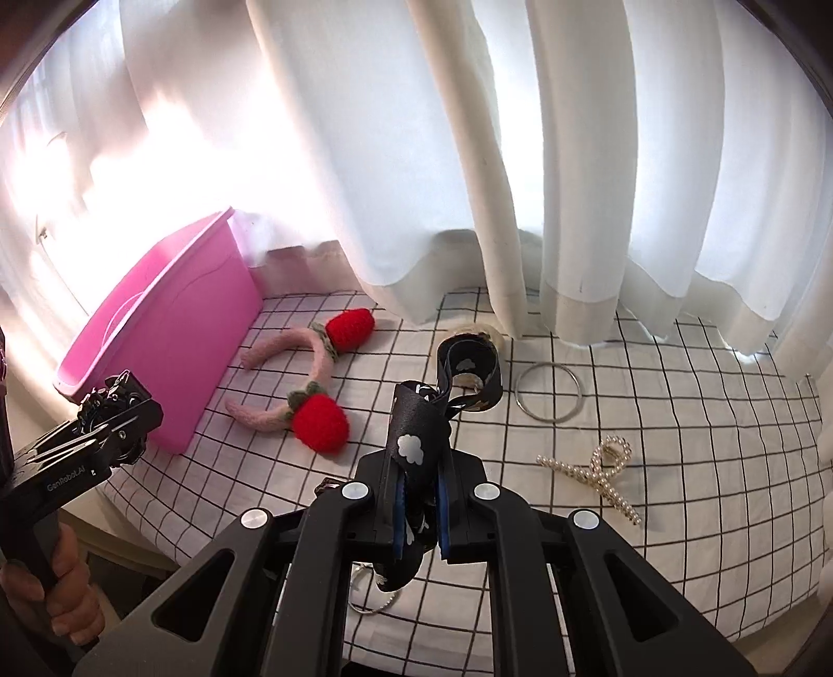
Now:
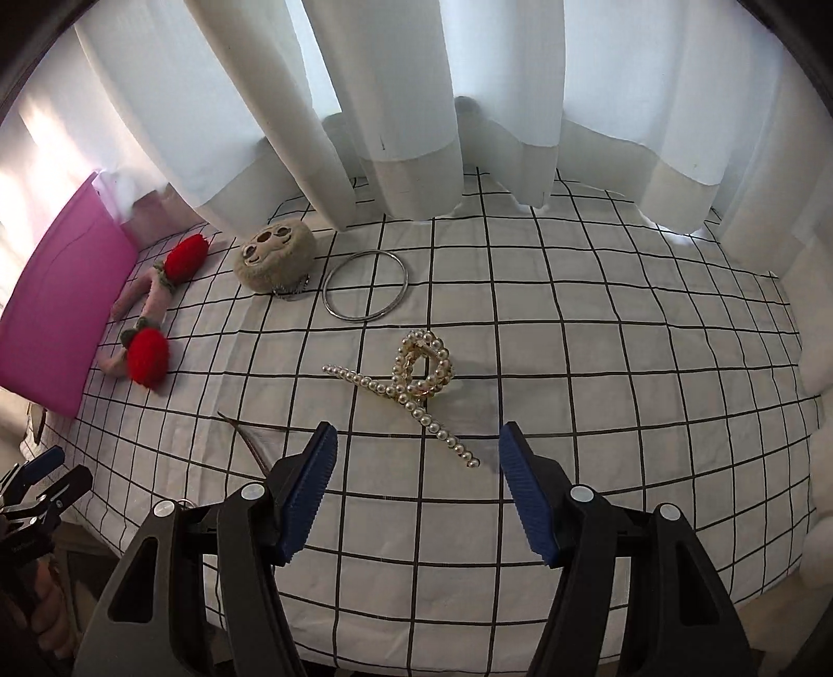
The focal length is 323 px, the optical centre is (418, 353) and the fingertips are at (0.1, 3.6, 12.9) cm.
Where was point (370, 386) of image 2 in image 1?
[573, 473]
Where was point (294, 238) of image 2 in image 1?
[496, 345]
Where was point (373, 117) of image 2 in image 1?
[577, 265]
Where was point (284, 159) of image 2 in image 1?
[490, 273]
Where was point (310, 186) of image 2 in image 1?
[507, 301]
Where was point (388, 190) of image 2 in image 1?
[565, 318]
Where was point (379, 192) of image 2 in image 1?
[552, 313]
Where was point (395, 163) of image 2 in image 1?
[583, 303]
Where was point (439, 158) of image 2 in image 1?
[611, 302]
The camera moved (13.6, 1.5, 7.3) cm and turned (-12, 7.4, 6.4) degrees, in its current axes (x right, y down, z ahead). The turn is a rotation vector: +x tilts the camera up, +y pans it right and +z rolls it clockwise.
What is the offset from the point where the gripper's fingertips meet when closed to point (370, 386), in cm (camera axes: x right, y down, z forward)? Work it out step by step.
Same point in image 1: (573, 473)
Lens distortion: too large to triangulate
Estimated depth ~ 18.2 cm
Right of the camera = (x - centre x) * depth / focal length = (370 - 418) * 18.2 / 323 = -2.7 cm
Down from the camera = (y - centre y) * depth / focal length = (386 - 353) * 18.2 / 323 = 1.9 cm
From the fingertips = (right, down, depth) - fingertips = (-2.7, 1.9, 18.2) - (0.1, 3.6, 12.9) = (-2.8, -1.7, 5.3) cm
Between the fingers? no
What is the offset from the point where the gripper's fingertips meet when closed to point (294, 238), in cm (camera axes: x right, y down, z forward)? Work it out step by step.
Same point in image 1: (496, 345)
Lens distortion: too large to triangulate
Estimated depth ~ 24.4 cm
Right of the camera ~ -10.3 cm
Down from the camera ~ -9.6 cm
From the fingertips = (right, down, depth) - fingertips = (-10.3, -9.6, 24.4) - (0.1, 3.6, 12.9) = (-10.4, -13.2, 11.5) cm
Between the fingers? no
